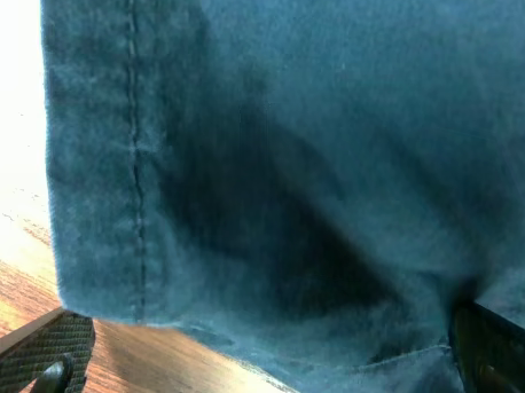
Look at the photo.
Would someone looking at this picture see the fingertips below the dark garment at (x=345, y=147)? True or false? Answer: true
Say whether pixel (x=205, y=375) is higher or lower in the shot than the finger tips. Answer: lower
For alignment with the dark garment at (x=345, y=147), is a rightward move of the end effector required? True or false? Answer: true
